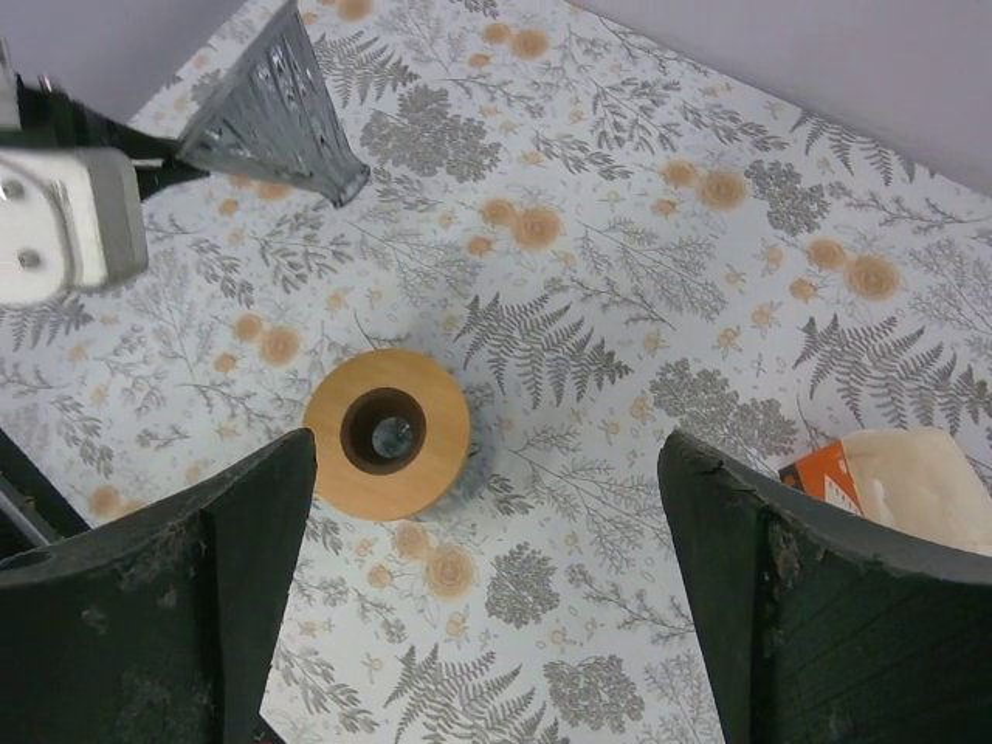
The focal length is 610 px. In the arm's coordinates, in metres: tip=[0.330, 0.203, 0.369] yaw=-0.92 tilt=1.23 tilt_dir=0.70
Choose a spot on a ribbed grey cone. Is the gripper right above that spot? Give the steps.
Ribbed grey cone: pixel (267, 124)
Going straight down, the gripper lands at: (552, 546)
Offset right in the image: about -0.121 m
Offset up in the image: about 0.188 m
Image right, in the arm's axes = (cos(yaw), sin(yaw)) = (cos(-0.92), sin(-0.92)) = (0.606, -0.796)
Image up, in the arm's axes = (-sin(yaw), cos(yaw)) = (0.796, 0.606)
Move = offset right * image right + offset up * image up = -0.121 * (0.606, -0.796) + 0.188 * (0.796, 0.606) = (0.076, 0.210) m
New position = tip + move = (0.330, 0.203) + (0.076, 0.210) = (0.406, 0.413) m
Distance to move = sqrt(0.076^2 + 0.210^2) = 0.223 m
Lined up (within 0.02 m)? 0.223 >= 0.02, so no
